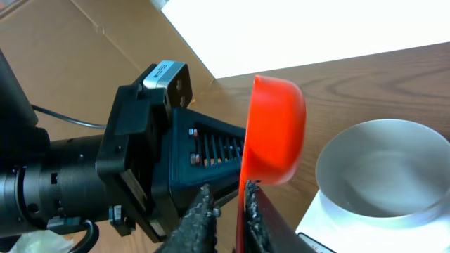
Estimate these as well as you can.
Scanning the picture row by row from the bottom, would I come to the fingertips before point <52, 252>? No.
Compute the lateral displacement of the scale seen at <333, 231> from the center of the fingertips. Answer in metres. Right by 0.130 metres.
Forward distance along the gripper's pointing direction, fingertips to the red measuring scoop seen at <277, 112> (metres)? 0.020 metres.
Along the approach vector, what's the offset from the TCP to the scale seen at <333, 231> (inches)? 4.7 inches.
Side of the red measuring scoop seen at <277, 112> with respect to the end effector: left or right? Right.
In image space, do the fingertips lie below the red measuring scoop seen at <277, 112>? Yes.
